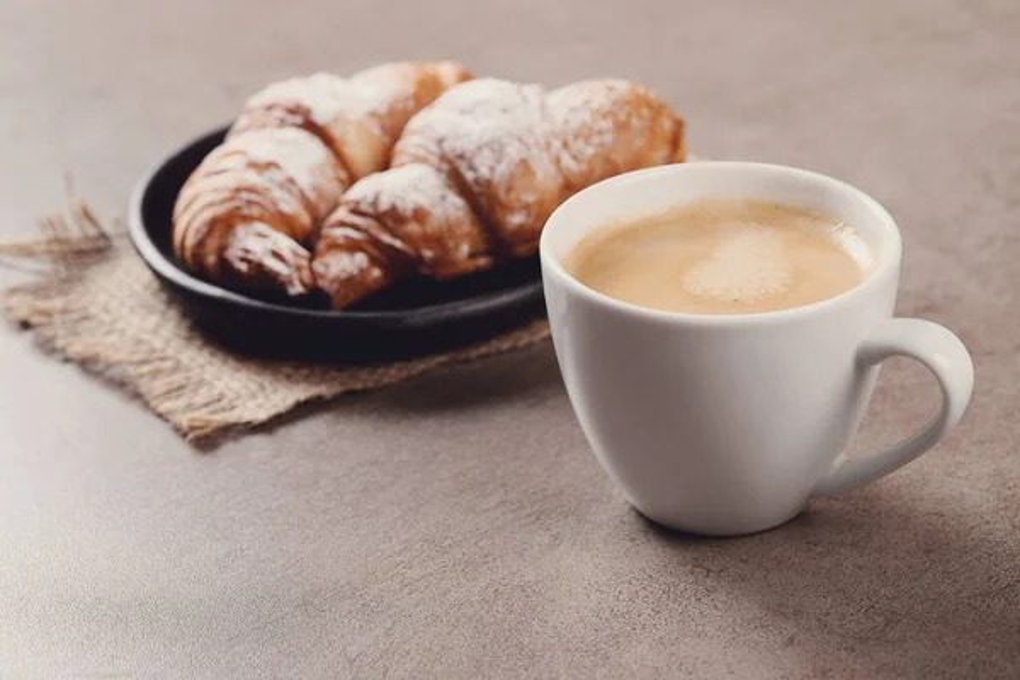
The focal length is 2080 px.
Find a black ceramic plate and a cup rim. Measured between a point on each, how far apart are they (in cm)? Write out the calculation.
Black ceramic plate: pixel (313, 325), depth ≈ 64.5 cm
Cup rim: pixel (726, 320), depth ≈ 51.7 cm
Gap across the image ≈ 11.5 cm
Depth gap = 64.5 - 51.7 = 12.8 cm
Total distance = √(gap across the image² + depth gap²) = √(11.5² + 12.8²) = 17.2 cm
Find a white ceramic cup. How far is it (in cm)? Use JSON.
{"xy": [738, 369], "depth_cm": 52.3}
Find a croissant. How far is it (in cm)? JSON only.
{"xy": [485, 181], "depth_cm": 67.6}
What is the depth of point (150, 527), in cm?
58.8
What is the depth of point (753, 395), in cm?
52.8
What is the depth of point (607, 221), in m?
0.59
